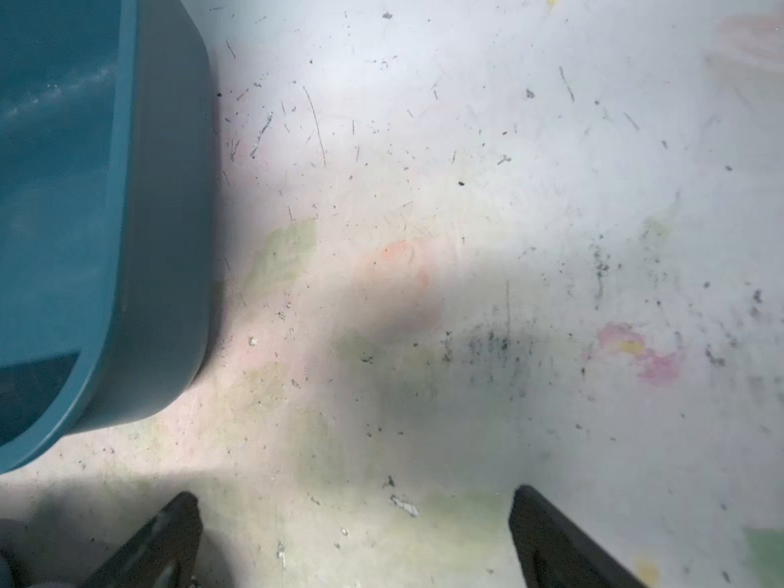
does the tool need to go right to center on the dark teal plastic tub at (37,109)
(Y/N) N
In image space from the wrist cam, does the gripper go up or down toward the dark teal plastic tub? up
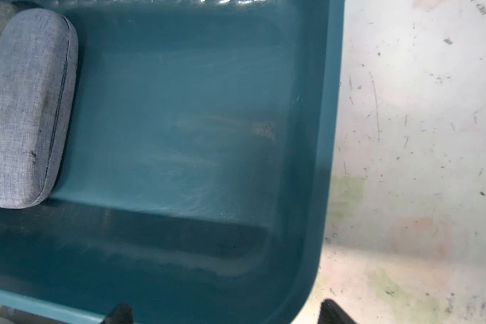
does the tool need to go right to center on the teal tub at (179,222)
(Y/N) N
In image space from the wrist cam, does the gripper go up or down toward the grey case at (27,106)? up
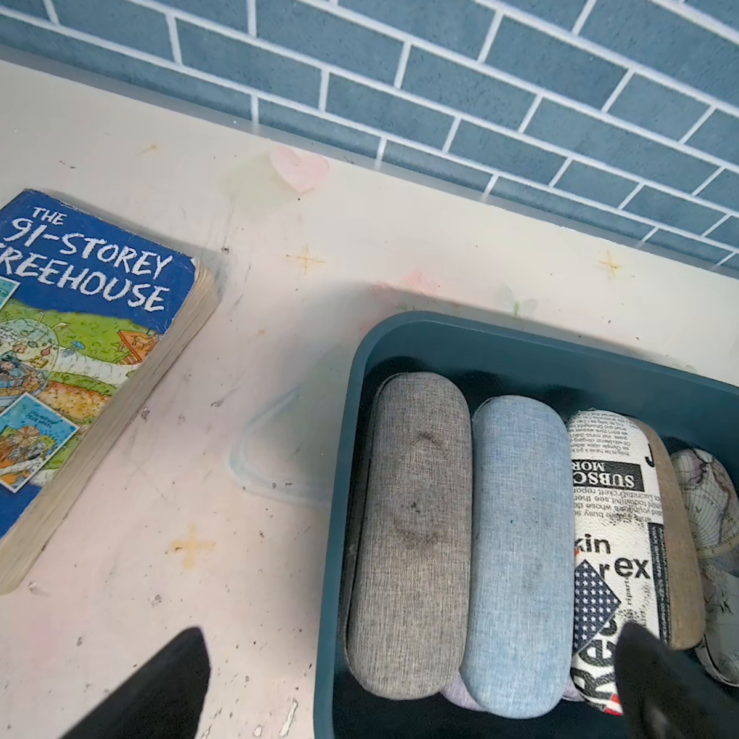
does the tool need to go right to center on the dark teal plastic tub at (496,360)
(Y/N) Y
